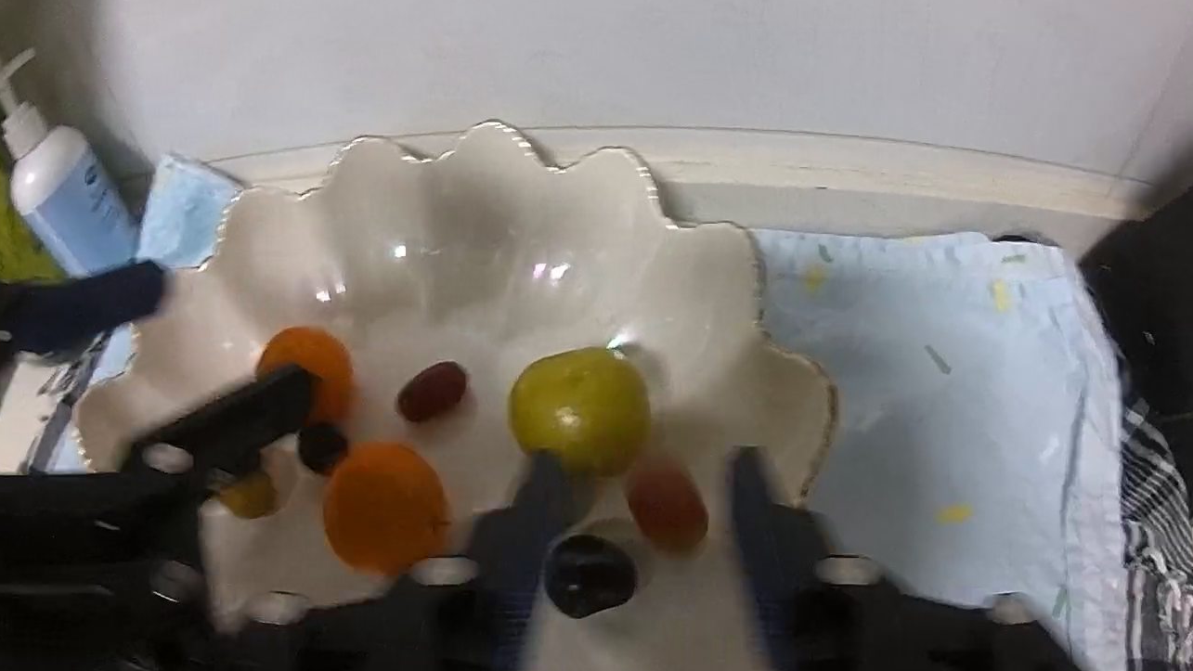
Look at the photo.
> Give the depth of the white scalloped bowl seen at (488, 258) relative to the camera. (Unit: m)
The camera sees the white scalloped bowl seen at (488, 258) at a depth of 0.242m.
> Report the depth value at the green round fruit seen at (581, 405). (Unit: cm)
The green round fruit seen at (581, 405) is at a depth of 17.7cm.
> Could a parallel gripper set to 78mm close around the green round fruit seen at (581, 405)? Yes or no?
yes
